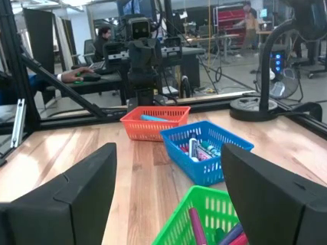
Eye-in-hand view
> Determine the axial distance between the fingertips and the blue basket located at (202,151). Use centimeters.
Approx. 31.0 centimetres.
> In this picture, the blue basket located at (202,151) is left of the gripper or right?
Right, judging by the image.
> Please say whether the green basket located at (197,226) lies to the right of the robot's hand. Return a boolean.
True
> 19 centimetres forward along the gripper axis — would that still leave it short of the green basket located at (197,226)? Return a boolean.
False
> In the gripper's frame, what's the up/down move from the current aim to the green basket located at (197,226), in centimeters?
Offset is 15.4 centimetres down.
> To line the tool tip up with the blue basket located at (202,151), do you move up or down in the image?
Go down.
